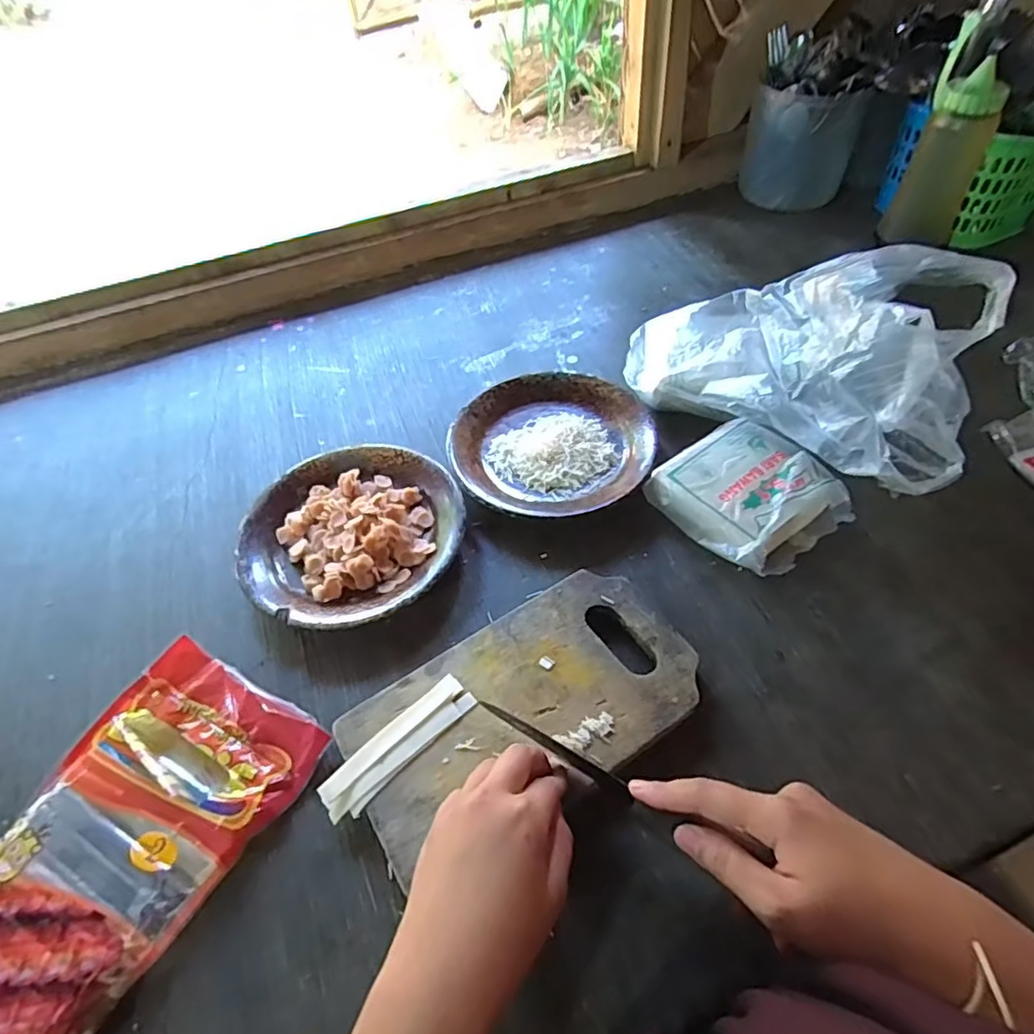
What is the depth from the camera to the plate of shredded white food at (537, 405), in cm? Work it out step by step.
Opposite edges: (446, 444), (657, 444)
Real size across the line of sight ≈ 19.8 cm
Size in pixels = 657 − 446 = 211 px
Focal length ≈ 610 px
Depth = focal length × real size ÷ size in pixels = 610 × 19.8 ÷ 211 = 57.2 cm
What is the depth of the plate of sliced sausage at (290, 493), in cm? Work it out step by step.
Opposite edges: (238, 536), (463, 536)
Real size across the line of sight ≈ 19.1 cm
Size in pixels = 463 − 238 = 225 px
Depth = focal length × real size ÷ size in pixels = 610 × 19.1 ÷ 225 = 51.8 cm
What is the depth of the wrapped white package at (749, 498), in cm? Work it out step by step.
Opposite edges: (690, 445), (809, 550)
Real size across the line of sight ≈ 13.2 cm
Size in pixels = √((809 − 690)² + (550 − 445)²) = 159 px
Depth = focal length × real size ÷ size in pixels = 610 × 13.2 ÷ 159 = 50.6 cm
